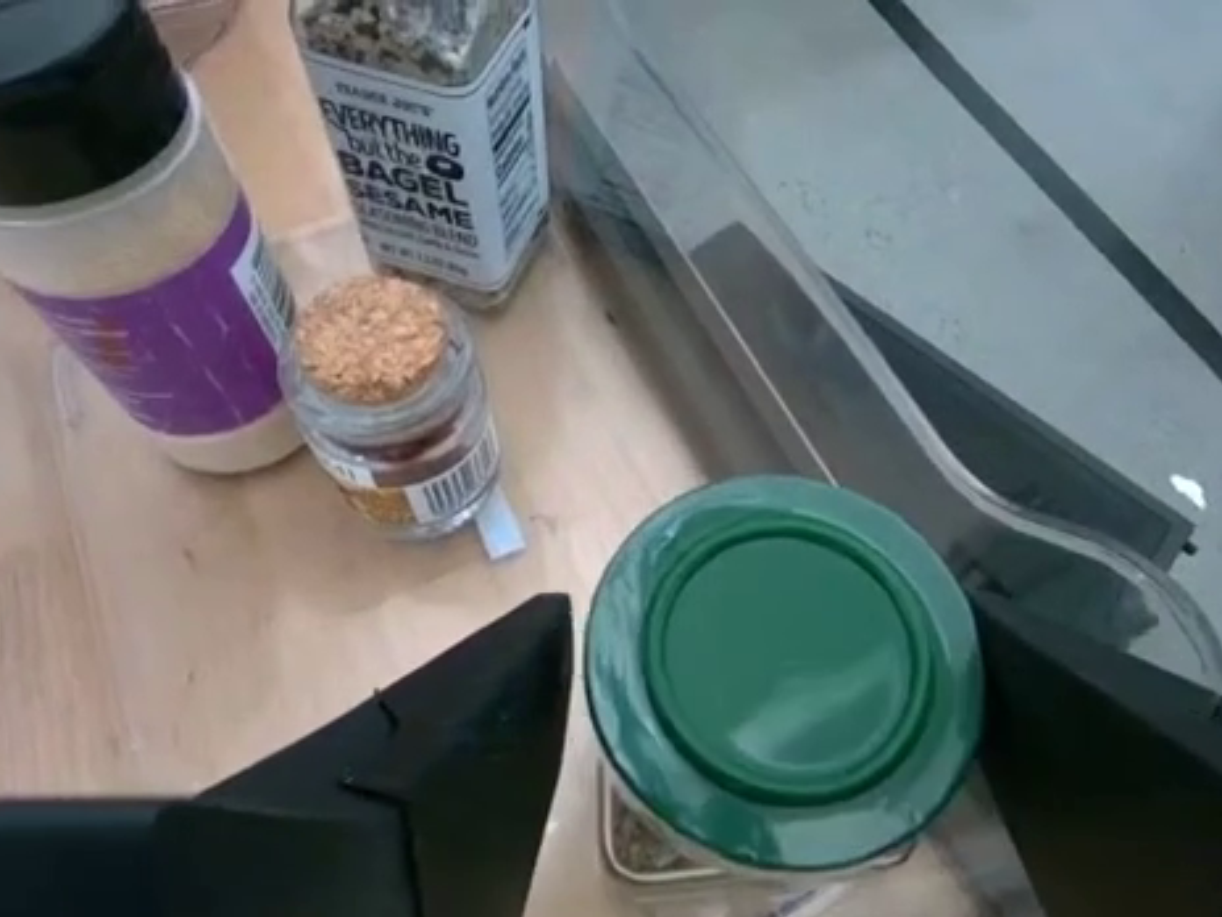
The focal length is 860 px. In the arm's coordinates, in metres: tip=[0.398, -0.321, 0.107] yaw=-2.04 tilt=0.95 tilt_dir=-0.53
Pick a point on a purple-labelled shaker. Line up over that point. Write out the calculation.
Purple-labelled shaker: pixel (96, 238)
Where the gripper would land: (760, 622)
Error right in the picture ≈ -0.111 m
Error up in the picture ≈ 0.070 m
Picture right, in the arm's axes = (cos(yaw), sin(yaw)) = (cos(-2.04), sin(-2.04)) = (-0.452, -0.892)
Picture up, in the arm's axes = (-sin(yaw), cos(yaw)) = (0.892, -0.452)
Move = error right * picture right + error up * picture up = -0.111 * (-0.452, -0.892) + 0.070 * (0.892, -0.452) = (0.113, 0.067) m
New position = tip + move = (0.398, -0.321) + (0.113, 0.067) = (0.511, -0.254) m
Distance to move = sqrt(0.113^2 + 0.067^2) = 0.131 m
Lined up already (within 0.02 m)? 0.131 >= 0.02, so no
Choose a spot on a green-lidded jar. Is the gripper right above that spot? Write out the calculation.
Green-lidded jar: pixel (783, 657)
Where the gripper would land: (760, 622)
Error right in the picture ≈ -0.001 m
Error up in the picture ≈ -0.012 m
Picture right, in the arm's axes = (cos(yaw), sin(yaw)) = (cos(-2.04), sin(-2.04)) = (-0.452, -0.892)
Picture up, in the arm's axes = (-sin(yaw), cos(yaw)) = (0.892, -0.452)
Move = error right * picture right + error up * picture up = -0.001 * (-0.452, -0.892) + (-0.012) * (0.892, -0.452) = (-0.010, 0.006) m
New position = tip + move = (0.398, -0.321) + (-0.010, 0.006) = (0.388, -0.315) m
Distance to move = sqrt((-0.010)^2 + 0.006^2) = 0.012 m
Lined up (within 0.02 m)? 0.012 < 0.02, so yes
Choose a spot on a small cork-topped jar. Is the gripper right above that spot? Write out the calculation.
Small cork-topped jar: pixel (383, 396)
Where the gripper would land: (760, 622)
Error right in the picture ≈ -0.067 m
Error up in the picture ≈ 0.064 m
Picture right, in the arm's axes = (cos(yaw), sin(yaw)) = (cos(-2.04), sin(-2.04)) = (-0.452, -0.892)
Picture up, in the arm's axes = (-sin(yaw), cos(yaw)) = (0.892, -0.452)
Move = error right * picture right + error up * picture up = -0.067 * (-0.452, -0.892) + 0.064 * (0.892, -0.452) = (0.087, 0.031) m
New position = tip + move = (0.398, -0.321) + (0.087, 0.031) = (0.485, -0.290) m
Distance to move = sqrt(0.087^2 + 0.031^2) = 0.092 m
Lined up (within 0.02 m)? 0.092 >= 0.02, so no
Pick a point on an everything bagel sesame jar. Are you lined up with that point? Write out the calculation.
Everything bagel sesame jar: pixel (425, 133)
Where the gripper would land: (760, 622)
Error right in the picture ≈ -0.065 m
Error up in the picture ≈ 0.124 m
Picture right, in the arm's axes = (cos(yaw), sin(yaw)) = (cos(-2.04), sin(-2.04)) = (-0.452, -0.892)
Picture up, in the arm's axes = (-sin(yaw), cos(yaw)) = (0.892, -0.452)
Move = error right * picture right + error up * picture up = -0.065 * (-0.452, -0.892) + 0.124 * (0.892, -0.452) = (0.140, 0.002) m
New position = tip + move = (0.398, -0.321) + (0.140, 0.002) = (0.538, -0.319) m
Distance to move = sqrt(0.140^2 + 0.002^2) = 0.140 m
Lined up (within 0.02 m)? 0.140 >= 0.02, so no
